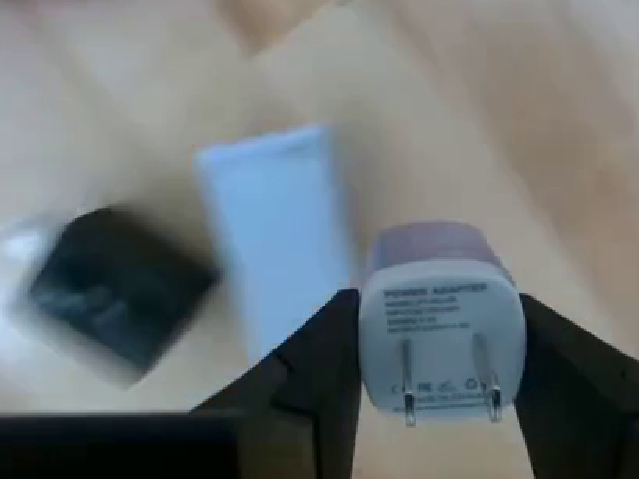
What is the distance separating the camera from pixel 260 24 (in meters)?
0.147

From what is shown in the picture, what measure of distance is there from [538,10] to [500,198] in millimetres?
54

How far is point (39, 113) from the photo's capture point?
16.7cm

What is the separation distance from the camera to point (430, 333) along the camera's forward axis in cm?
8.7

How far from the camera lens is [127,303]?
0.475ft

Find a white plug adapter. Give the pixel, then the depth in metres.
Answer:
[442, 339], 0.087 metres

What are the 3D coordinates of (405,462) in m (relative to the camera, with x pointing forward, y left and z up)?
(0.177, -0.030, -0.078)

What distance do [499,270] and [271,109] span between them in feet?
0.301

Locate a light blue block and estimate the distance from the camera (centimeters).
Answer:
(280, 233), 14.6 centimeters

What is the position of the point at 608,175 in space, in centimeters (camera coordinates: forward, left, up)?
(13.9, -8.5, 1.9)

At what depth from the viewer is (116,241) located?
145 millimetres

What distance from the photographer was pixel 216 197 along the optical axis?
14.7cm

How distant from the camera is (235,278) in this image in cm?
16.9

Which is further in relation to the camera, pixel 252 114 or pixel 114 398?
pixel 114 398

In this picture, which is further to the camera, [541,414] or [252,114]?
[252,114]

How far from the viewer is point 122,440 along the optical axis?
0.038 m

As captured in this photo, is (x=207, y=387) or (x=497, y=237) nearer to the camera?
(x=497, y=237)

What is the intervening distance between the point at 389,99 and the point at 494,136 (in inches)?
1.27

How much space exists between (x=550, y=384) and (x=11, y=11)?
175 mm

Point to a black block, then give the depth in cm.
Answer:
(114, 290), 14.4 cm
